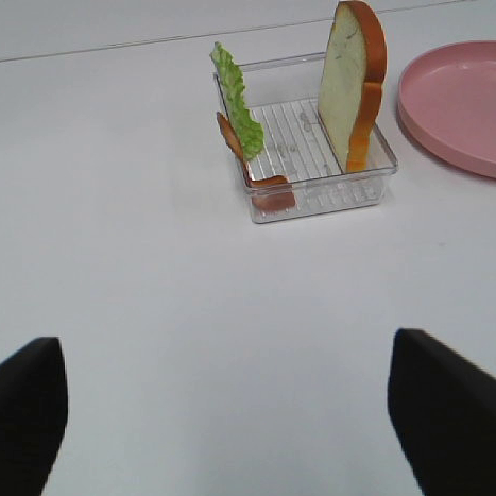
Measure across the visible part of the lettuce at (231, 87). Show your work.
True span ≈ 11.1 cm
Edge pixels: (215, 44), (257, 153)
Apparent span = √((257 − 215)² + (153 − 44)²) = 117 px
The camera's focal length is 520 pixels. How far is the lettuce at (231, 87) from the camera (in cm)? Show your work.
Distance from the camera = focal length × true span ÷ apparent span = 520 × 11.1 ÷ 117 = 49.3 cm
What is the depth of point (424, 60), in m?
0.586
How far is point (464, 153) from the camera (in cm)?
48.5
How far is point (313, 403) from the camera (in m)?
0.365
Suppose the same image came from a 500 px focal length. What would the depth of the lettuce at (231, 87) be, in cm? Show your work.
Distance from the camera = focal length × true span ÷ apparent span = 500 × 11.1 ÷ 117 = 47.4 cm
